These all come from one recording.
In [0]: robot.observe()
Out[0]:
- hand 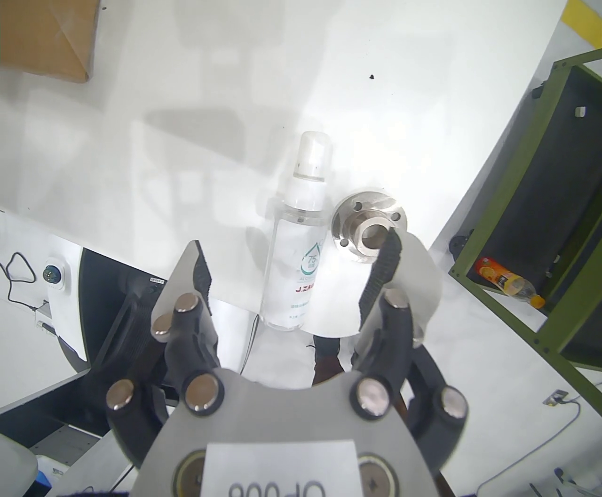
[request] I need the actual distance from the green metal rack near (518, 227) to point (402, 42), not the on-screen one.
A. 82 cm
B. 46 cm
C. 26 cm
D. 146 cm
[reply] A
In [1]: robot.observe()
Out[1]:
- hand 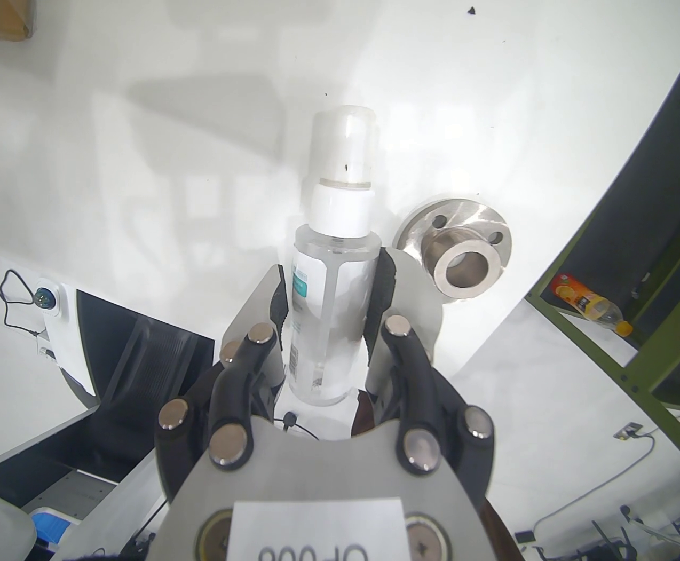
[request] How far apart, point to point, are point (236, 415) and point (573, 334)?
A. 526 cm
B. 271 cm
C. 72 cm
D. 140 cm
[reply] C
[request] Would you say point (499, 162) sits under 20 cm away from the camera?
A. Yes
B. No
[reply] A
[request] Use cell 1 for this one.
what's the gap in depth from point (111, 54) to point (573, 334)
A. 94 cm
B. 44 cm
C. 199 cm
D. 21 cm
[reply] B
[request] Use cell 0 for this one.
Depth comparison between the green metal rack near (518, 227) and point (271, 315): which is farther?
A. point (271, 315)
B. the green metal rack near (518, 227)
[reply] B
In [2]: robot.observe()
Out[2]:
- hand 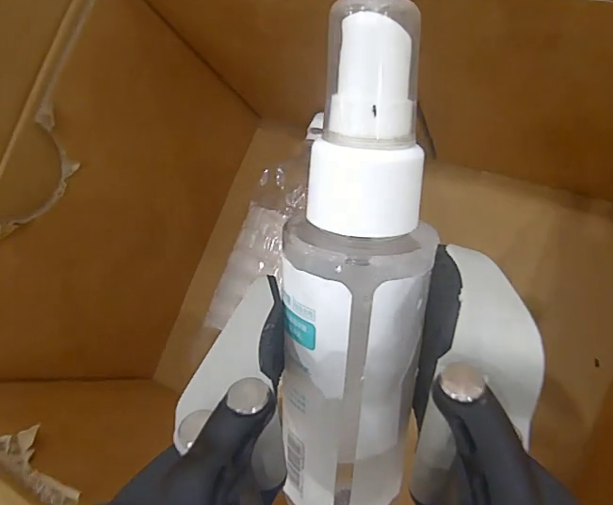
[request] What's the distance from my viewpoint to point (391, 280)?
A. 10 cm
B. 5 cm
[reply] A
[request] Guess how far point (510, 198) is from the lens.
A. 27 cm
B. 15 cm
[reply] A
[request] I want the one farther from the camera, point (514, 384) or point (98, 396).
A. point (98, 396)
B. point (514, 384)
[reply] A
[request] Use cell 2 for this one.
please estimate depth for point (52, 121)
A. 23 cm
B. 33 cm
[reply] A
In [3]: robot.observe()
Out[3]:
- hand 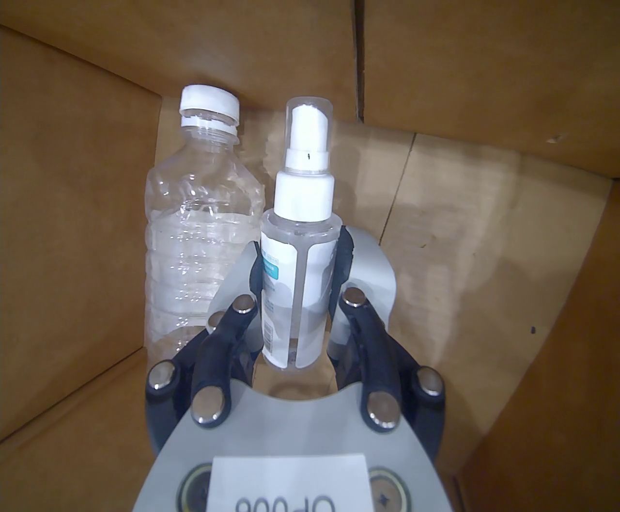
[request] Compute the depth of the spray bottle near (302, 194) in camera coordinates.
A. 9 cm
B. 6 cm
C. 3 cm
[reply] A
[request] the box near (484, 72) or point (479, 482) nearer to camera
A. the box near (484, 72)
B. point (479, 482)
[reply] A
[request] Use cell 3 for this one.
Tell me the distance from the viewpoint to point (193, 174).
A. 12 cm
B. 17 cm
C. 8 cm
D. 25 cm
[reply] A
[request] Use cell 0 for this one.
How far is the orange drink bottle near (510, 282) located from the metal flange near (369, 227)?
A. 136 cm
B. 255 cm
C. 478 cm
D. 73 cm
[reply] D
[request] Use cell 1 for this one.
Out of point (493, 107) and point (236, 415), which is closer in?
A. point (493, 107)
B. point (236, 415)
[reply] B
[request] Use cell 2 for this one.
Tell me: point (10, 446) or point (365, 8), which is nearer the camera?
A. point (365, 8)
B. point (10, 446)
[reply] A
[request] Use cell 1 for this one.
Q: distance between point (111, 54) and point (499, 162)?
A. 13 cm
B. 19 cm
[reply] B
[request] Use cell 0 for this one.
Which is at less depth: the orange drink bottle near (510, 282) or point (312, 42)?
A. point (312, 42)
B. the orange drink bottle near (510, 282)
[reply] A
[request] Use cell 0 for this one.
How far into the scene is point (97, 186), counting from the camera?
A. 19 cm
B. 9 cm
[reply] A
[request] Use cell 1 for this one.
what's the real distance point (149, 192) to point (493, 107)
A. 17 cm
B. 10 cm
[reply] A
